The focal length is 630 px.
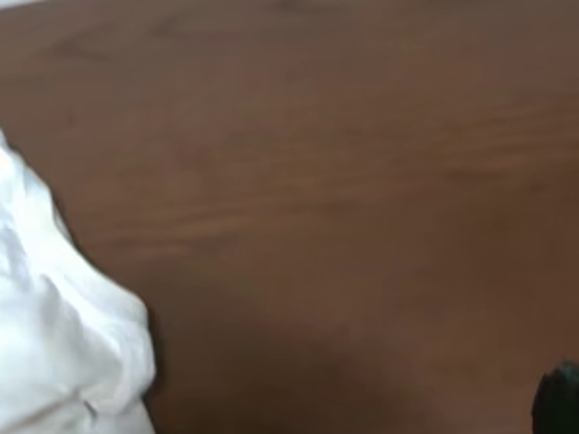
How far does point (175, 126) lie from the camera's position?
450 millimetres

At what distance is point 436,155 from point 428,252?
0.081m

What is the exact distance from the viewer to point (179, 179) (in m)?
0.415

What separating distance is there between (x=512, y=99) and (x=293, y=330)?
240mm

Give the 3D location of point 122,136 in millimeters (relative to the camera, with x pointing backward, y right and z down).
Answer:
(-447, -121, -58)

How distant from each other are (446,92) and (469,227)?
12.9cm

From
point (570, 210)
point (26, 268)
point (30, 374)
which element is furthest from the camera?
point (570, 210)

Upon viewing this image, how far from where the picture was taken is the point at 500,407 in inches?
12.08

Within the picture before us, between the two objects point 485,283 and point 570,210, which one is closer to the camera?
point 485,283

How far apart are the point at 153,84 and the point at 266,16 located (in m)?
0.125

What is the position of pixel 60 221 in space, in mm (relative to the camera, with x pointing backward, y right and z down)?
(-373, -139, 3)

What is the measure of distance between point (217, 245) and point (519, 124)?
0.222m

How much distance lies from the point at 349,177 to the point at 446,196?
0.061m

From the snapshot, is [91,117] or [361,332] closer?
[361,332]

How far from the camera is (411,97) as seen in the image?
45.9 centimetres

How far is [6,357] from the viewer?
26.7 cm

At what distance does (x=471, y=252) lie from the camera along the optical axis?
0.367 m

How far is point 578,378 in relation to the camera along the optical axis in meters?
0.090

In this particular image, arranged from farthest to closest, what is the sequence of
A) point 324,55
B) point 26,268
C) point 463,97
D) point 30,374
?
1. point 324,55
2. point 463,97
3. point 26,268
4. point 30,374

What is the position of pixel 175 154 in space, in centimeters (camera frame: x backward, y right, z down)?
(-43.1, -8.0, -4.4)

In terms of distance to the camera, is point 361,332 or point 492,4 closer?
point 361,332

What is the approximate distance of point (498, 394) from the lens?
31.1cm

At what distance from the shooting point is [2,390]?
0.257 m
